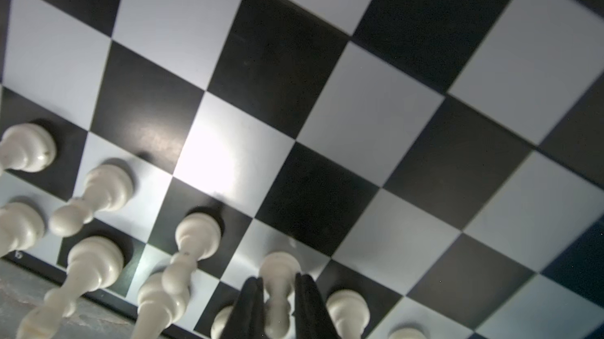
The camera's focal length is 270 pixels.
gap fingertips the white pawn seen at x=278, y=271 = 0.006 meters
